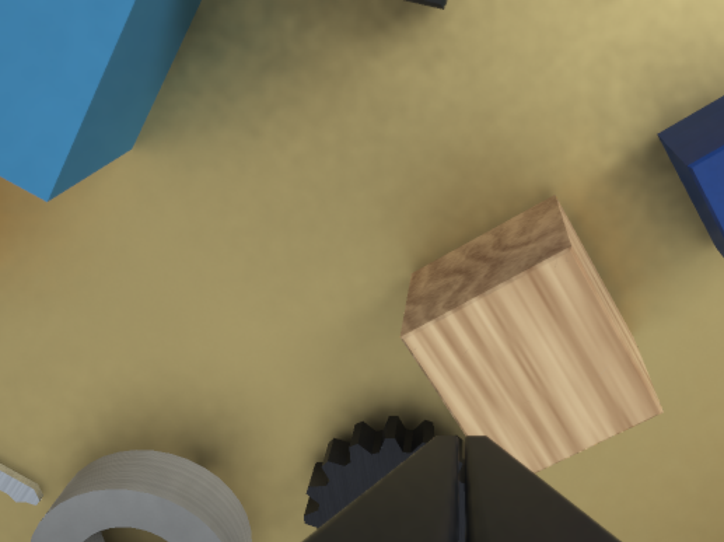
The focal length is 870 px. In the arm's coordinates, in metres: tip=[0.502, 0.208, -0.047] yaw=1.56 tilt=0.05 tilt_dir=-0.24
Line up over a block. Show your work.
Block: at (528, 341)
Going straight down, the gripper lands at: (463, 349)
Gap right in the image ≈ 0.014 m
Gap up in the image ≈ 0.002 m
Image right, in the arm's axes = (cos(yaw), sin(yaw)) = (cos(1.56), sin(1.56)) = (0.011, 1.000)
Image up, in the arm's axes = (-sin(yaw), cos(yaw)) = (-1.000, 0.011)
Move = gap right * image right + gap up * image up = 0.014 * (0.011, 1.000) + 0.002 * (-1.000, 0.011) = (-0.002, 0.014) m
Target = tip + move = (0.502, 0.208) + (-0.002, 0.014) = (0.500, 0.222) m
Length of the move = sqrt((-0.002)^2 + 0.014^2) = 0.014 m
Lined up before moving (within 0.02 m)? 0.014 < 0.02, so yes
